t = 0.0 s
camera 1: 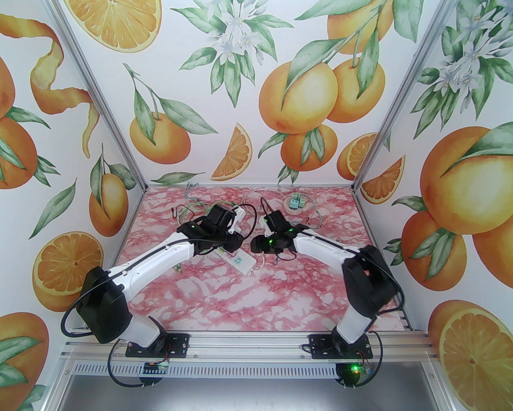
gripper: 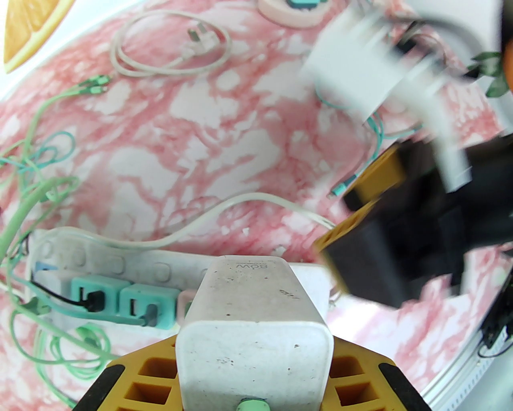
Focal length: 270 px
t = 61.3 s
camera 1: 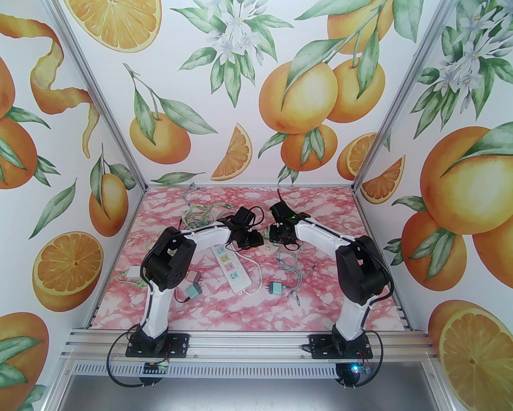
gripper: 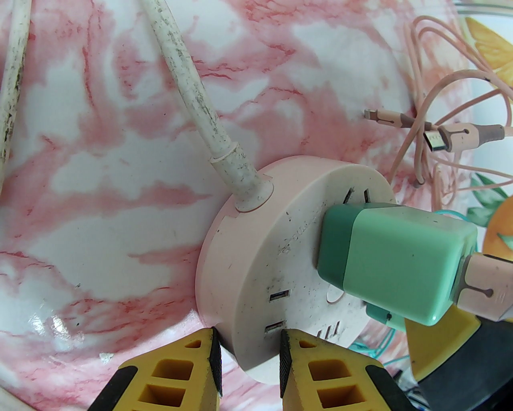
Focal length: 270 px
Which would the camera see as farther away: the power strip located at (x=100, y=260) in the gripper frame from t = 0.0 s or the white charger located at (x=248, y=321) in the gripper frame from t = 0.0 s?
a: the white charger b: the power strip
b
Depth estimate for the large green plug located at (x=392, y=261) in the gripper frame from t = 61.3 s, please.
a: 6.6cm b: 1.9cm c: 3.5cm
a
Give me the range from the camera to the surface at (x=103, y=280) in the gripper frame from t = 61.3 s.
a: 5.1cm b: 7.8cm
b
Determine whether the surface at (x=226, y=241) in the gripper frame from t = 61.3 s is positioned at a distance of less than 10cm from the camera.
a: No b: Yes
b
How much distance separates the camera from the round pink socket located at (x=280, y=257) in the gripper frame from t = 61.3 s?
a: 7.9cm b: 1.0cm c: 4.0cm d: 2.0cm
a
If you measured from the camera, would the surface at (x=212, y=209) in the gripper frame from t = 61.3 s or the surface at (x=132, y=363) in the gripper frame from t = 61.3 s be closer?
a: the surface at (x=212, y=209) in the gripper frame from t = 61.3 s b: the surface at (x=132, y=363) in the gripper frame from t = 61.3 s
b
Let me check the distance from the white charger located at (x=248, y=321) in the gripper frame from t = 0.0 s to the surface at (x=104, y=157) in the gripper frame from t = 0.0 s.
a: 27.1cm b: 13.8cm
a
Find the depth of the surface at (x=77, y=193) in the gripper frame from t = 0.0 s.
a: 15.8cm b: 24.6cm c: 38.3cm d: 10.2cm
b
